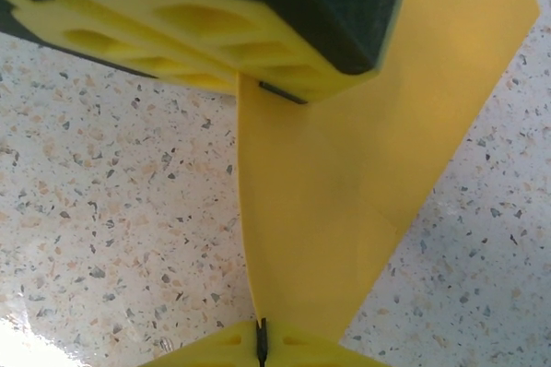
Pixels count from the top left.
**How much reach is still needed along the approach axis to get level with the orange-yellow paper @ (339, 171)? Measure in inches. Round it. Just the number.**
2

**What's the planar correction from the current tool axis to the orange-yellow paper? Measure in inches. Round it.**
1 to the right, 1 up

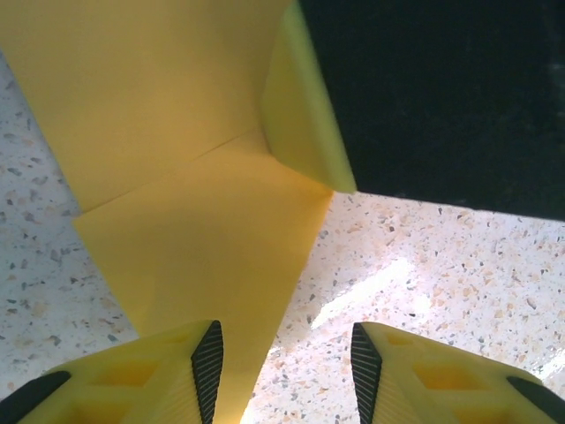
**What's the planar correction from the current tool axis to the orange-yellow paper sheet @ (208, 242)? Measure in inches. Round it.**
1 to the left, 0 up

